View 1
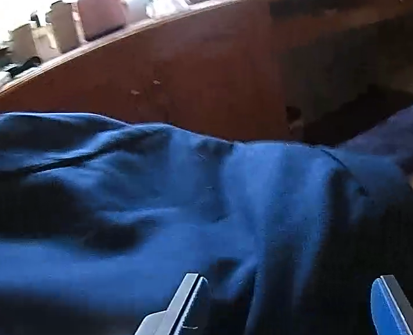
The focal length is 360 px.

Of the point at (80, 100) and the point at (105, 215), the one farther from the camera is the point at (80, 100).
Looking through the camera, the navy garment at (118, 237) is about 0.195 m away.
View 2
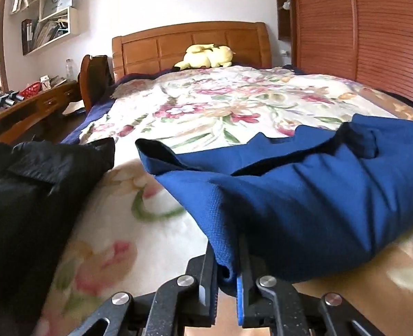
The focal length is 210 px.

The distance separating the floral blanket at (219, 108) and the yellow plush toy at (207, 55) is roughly 1.054 m.
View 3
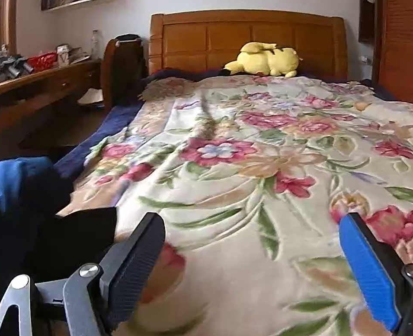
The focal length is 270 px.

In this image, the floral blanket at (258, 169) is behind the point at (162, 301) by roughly 0.299 m.
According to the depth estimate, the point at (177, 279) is 0.336 m from the camera.
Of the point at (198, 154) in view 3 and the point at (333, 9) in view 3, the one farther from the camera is the point at (333, 9) in view 3.
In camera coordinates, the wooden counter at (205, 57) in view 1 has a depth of 0.913 m.
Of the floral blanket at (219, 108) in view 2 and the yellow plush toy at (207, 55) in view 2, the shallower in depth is the floral blanket.
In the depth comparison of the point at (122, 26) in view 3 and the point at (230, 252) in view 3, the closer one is the point at (230, 252) in view 3.
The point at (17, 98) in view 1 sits 0.723 m from the camera.
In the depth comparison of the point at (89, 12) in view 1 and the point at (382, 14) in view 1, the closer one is the point at (89, 12) in view 1.
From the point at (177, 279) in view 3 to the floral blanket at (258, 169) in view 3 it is 0.344 m.
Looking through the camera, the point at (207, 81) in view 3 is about 1.454 m away.
